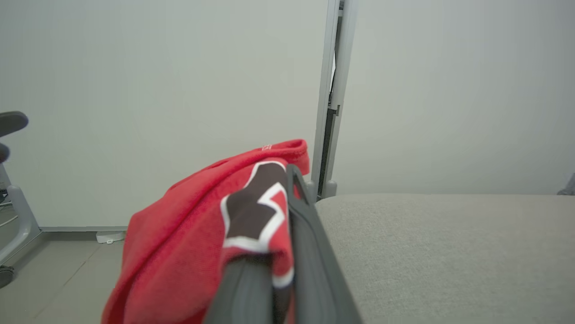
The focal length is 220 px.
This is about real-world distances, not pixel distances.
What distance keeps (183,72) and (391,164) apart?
72.0 centimetres

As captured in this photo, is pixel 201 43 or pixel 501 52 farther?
pixel 501 52

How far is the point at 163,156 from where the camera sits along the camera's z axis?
0.670 metres

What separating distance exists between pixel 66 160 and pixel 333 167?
0.838 m

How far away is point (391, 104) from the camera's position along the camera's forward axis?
2.227 feet

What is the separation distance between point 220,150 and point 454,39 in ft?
2.506

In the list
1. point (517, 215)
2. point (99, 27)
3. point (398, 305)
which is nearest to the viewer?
point (398, 305)

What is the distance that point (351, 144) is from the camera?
72.6cm

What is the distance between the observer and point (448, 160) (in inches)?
30.70

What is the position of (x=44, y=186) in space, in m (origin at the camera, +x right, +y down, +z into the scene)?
(-0.772, 0.083, 0.663)

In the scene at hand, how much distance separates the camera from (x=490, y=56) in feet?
2.080

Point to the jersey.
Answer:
(180, 238)

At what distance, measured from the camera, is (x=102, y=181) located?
678mm

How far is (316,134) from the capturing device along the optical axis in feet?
2.296

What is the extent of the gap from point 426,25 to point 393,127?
29.7cm

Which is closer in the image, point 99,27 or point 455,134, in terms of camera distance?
point 99,27

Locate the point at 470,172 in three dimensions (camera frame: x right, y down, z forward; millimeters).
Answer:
(701, 44, 811)

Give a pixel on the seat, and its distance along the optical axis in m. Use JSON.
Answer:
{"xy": [449, 257], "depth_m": 0.307}

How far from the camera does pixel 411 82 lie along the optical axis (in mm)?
653
